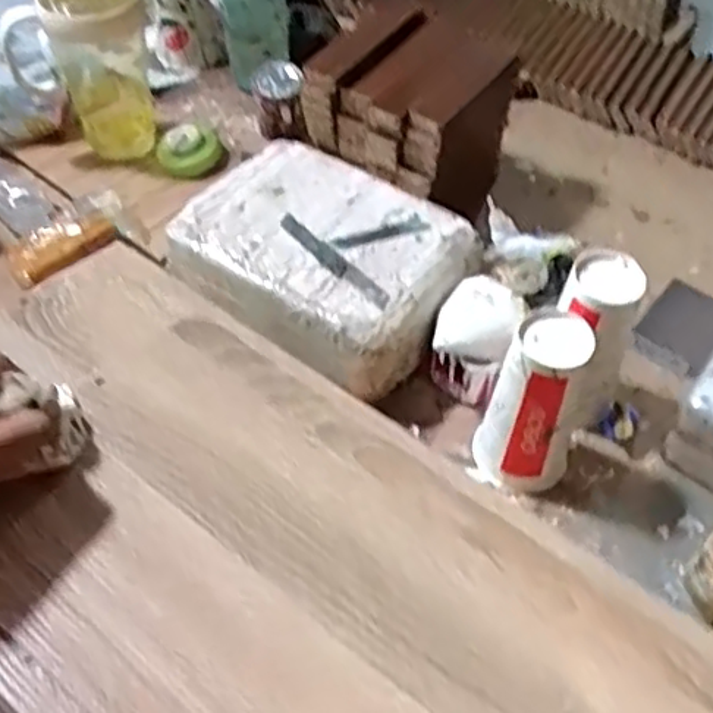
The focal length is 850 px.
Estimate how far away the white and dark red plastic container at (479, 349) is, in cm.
81.2
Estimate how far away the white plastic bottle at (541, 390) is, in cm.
72.5
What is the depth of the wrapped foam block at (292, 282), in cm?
85.8
